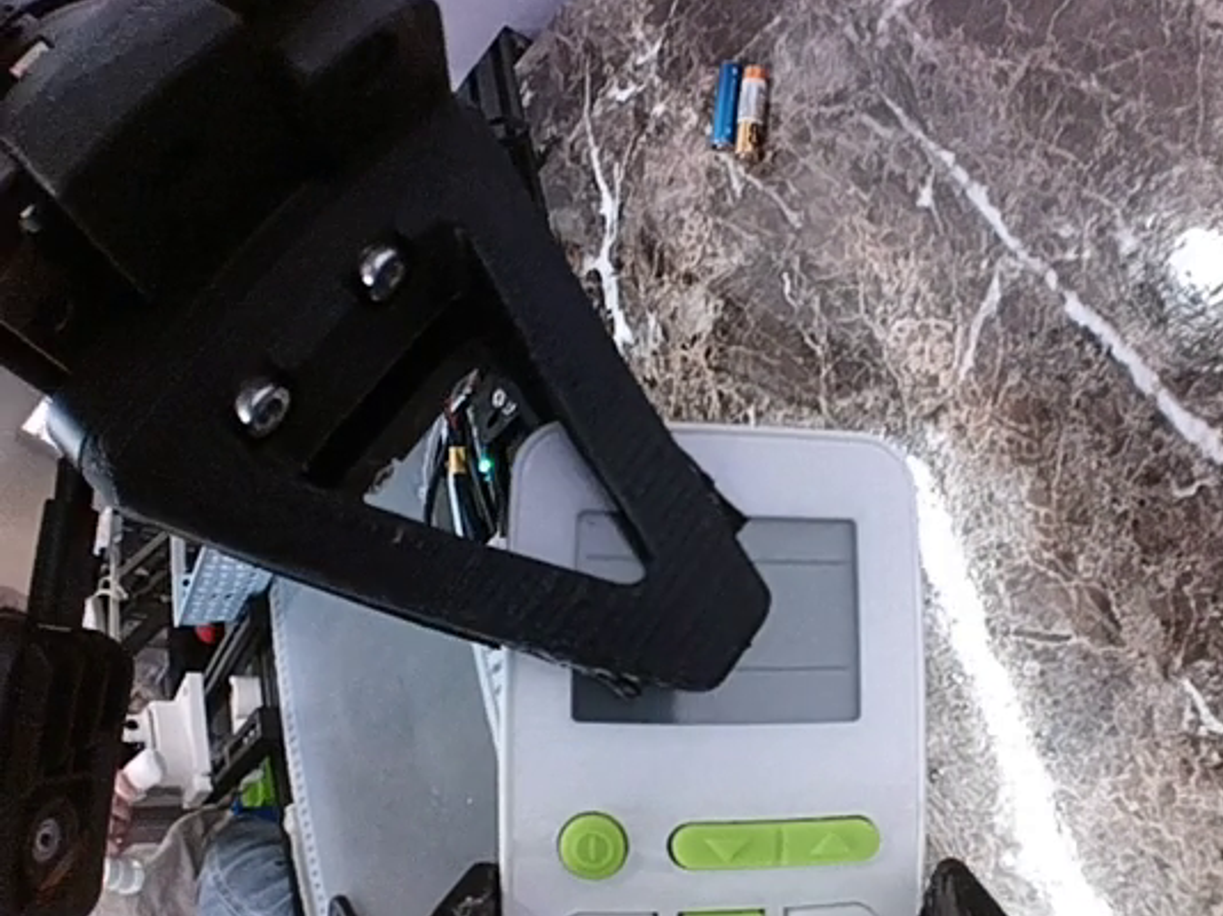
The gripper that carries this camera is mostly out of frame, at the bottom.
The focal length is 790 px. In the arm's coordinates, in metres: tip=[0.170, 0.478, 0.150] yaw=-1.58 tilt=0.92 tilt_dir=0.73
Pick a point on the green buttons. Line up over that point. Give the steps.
Green buttons: pixel (775, 841)
Going straight down, the gripper lands at: (714, 904)
Offset right in the picture ≈ 0.009 m
Offset up in the picture ≈ 0.010 m
Picture right, in the arm's axes = (cos(yaw), sin(yaw)) = (cos(-1.58), sin(-1.58)) = (-0.009, -1.000)
Picture up, in the arm's axes = (-sin(yaw), cos(yaw)) = (1.000, -0.009)
Move = offset right × picture right + offset up × picture up = 0.009 × (-0.009, -1.000) + 0.010 × (1.000, -0.009) = (0.010, -0.009) m
New position = tip + move = (0.170, 0.478) + (0.010, -0.009) = (0.180, 0.469) m
Distance to move = √(0.010² + (-0.009)²) = 0.013 m
Lined up before the move (within 0.02 m)? 0.013 < 0.02, so yes
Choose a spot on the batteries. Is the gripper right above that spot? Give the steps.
Batteries: pixel (738, 108)
Going straight down, the gripper lands at: (714, 904)
Offset right in the picture ≈ -0.098 m, ignoring height (the point only appears right of the landing spot because of the viewpoint)
Offset up in the picture ≈ 0.249 m
Picture right, in the arm's axes = (cos(yaw), sin(yaw)) = (cos(-1.58), sin(-1.58)) = (-0.009, -1.000)
Picture up, in the arm's axes = (-sin(yaw), cos(yaw)) = (1.000, -0.009)
Move = offset right × picture right + offset up × picture up = -0.098 × (-0.009, -1.000) + 0.249 × (1.000, -0.009) = (0.250, 0.096) m
New position = tip + move = (0.170, 0.478) + (0.250, 0.096) = (0.420, 0.574) m
Distance to move = √(0.250² + 0.096²) = 0.268 m
Lined up (within 0.02 m)? 0.268 ≥ 0.02, so no
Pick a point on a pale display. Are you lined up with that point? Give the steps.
Pale display: pixel (779, 573)
Going straight down, the gripper lands at: (714, 904)
Offset right in the picture ≈ 0.009 m
Offset up in the picture ≈ 0.044 m
Picture right, in the arm's axes = (cos(yaw), sin(yaw)) = (cos(-1.58), sin(-1.58)) = (-0.009, -1.000)
Picture up, in the arm's axes = (-sin(yaw), cos(yaw)) = (1.000, -0.009)
Move = offset right × picture right + offset up × picture up = 0.009 × (-0.009, -1.000) + 0.044 × (1.000, -0.009) = (0.044, -0.009) m
New position = tip + move = (0.170, 0.478) + (0.044, -0.009) = (0.214, 0.469) m
Distance to move = √(0.044² + (-0.009)²) = 0.045 m
Lined up (within 0.02 m)? 0.045 ≥ 0.02, so no
